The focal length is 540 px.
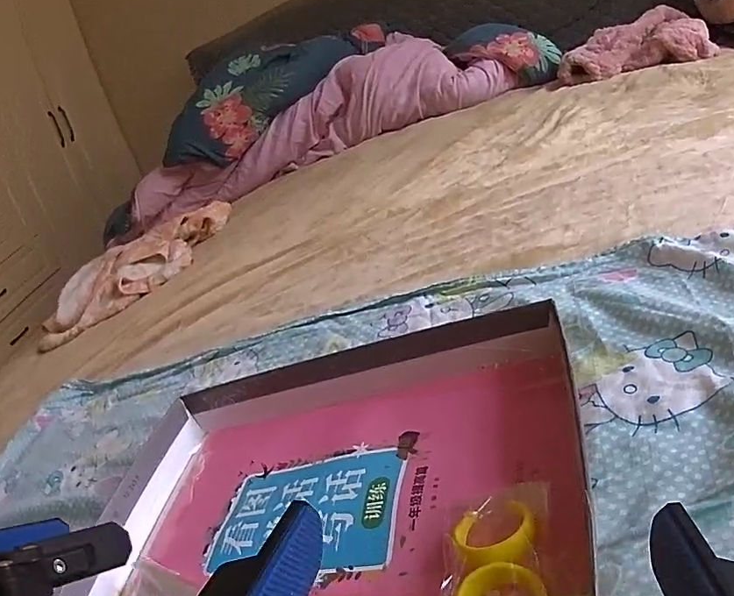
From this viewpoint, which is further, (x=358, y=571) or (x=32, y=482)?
(x=32, y=482)

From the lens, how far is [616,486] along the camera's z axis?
0.21m

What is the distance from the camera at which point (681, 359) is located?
26.4cm

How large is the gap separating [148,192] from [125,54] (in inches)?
65.15

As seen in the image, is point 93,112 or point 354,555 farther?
point 93,112

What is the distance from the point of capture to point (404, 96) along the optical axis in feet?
4.56

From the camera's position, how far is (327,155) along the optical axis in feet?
4.90

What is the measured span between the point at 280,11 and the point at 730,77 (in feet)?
5.97

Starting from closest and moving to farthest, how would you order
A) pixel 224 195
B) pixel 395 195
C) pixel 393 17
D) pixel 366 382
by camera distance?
pixel 366 382
pixel 395 195
pixel 224 195
pixel 393 17

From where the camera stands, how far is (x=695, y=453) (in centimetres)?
20.5

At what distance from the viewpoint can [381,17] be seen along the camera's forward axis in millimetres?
1865

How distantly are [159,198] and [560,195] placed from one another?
120.2 centimetres

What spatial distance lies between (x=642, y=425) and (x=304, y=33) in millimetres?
2169

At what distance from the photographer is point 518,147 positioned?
0.80m

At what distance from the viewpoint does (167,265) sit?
1053 mm

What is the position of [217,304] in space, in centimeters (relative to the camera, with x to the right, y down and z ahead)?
(-19.9, 0.4, 69.9)

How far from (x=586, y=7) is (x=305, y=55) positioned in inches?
37.55

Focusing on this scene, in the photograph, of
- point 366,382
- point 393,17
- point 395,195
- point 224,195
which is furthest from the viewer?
point 393,17

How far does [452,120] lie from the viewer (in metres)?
1.26

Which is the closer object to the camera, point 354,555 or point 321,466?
point 354,555

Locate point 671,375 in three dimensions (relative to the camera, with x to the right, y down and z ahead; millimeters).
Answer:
(163, 39, 255)

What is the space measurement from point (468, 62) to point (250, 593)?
152.7 centimetres

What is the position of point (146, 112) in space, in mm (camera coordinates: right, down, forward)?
(-1234, -1021, 2653)
